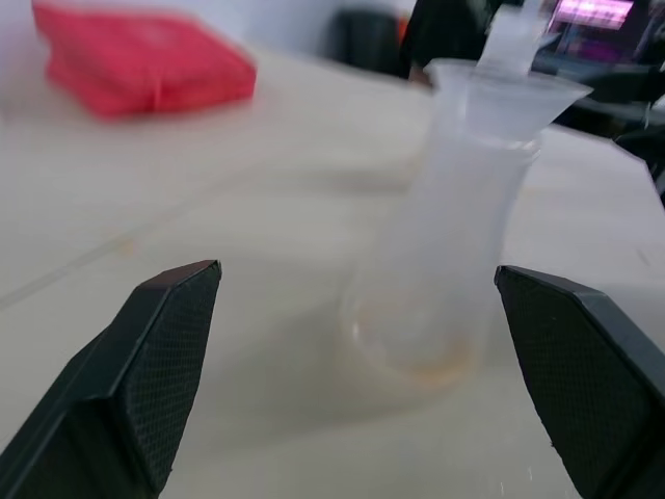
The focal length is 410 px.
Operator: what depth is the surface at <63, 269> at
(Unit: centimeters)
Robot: 22.9 cm.
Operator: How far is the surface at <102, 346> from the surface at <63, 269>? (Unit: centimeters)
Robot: 20.4 cm.
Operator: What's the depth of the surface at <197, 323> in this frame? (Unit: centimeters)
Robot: 8.2 cm.
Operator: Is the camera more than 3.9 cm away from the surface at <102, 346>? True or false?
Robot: True.
